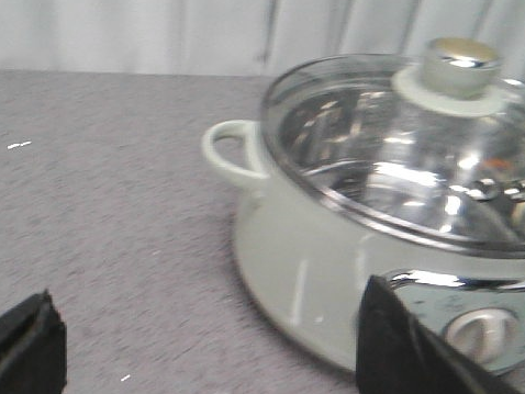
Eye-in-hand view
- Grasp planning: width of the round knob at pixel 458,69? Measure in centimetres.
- 4.2 cm
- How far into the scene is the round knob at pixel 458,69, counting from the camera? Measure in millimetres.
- 318 mm
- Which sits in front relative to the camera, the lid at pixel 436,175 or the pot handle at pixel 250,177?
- The pot handle
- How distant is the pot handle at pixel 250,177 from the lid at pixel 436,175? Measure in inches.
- 7.7 in
